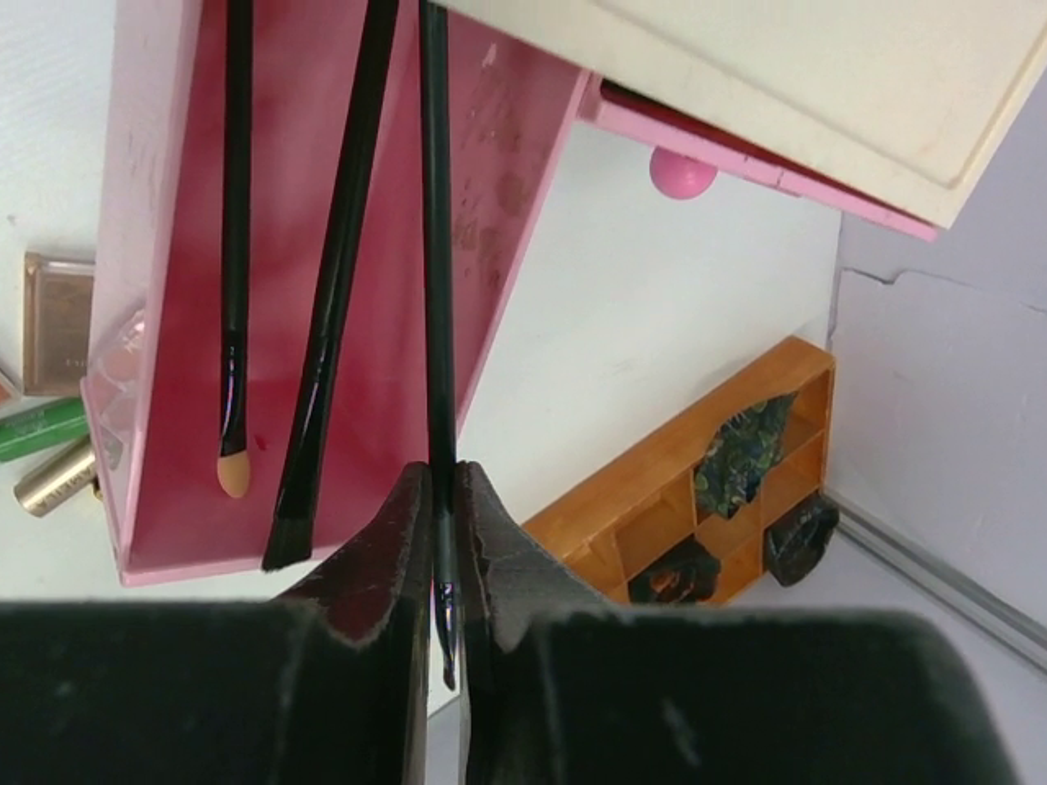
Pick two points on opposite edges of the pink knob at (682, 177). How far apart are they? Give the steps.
Actual size ~ 1.7 cm
Edge pixels: (649, 167), (707, 186)
Apparent size = sqrt((707 - 649)**2 + (186 - 167)**2) = 61 px
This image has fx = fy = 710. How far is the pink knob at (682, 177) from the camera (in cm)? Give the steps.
Depth = focal length * actual size / apparent size = 710 * 1.7 / 61 = 19.8 cm
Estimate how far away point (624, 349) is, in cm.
53.7
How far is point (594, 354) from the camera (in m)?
0.52
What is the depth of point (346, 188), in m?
0.15
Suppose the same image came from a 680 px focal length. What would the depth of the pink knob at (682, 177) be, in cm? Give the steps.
Depth = focal length * actual size / apparent size = 680 * 1.7 / 61 = 19.0 cm
